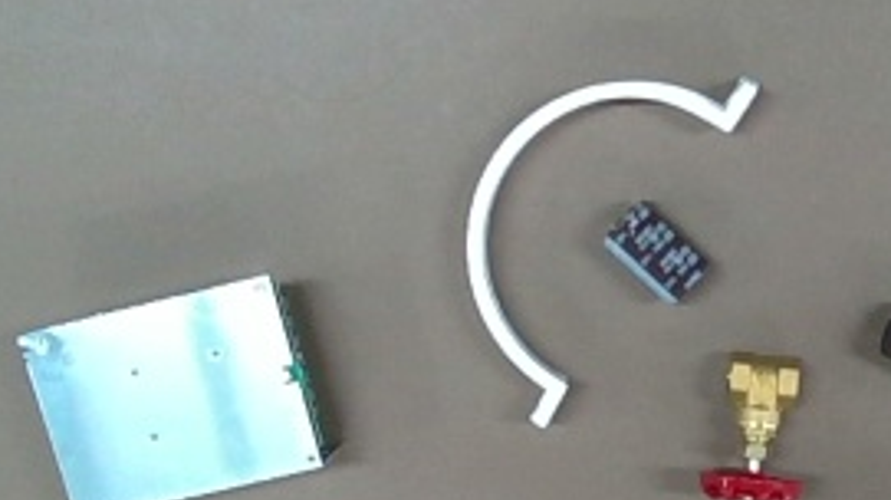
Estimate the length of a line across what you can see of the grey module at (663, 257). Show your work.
Actual size ≈ 5.0 cm
Edges: (620, 218), (695, 287)
Apparent size = sqrt((695 - 620)^2 + (287 - 218)^2) = 102 px
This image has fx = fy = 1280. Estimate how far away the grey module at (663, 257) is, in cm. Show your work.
Distance = focal length * actual size / apparent size = 1280 * 5.0 / 102 = 62.7 cm
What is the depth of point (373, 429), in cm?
66.4
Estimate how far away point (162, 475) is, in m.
0.629
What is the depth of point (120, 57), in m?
0.636
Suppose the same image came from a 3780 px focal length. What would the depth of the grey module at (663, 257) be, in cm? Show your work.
Distance = focal length * actual size / apparent size = 3780 * 5.0 / 102 = 185.3 cm
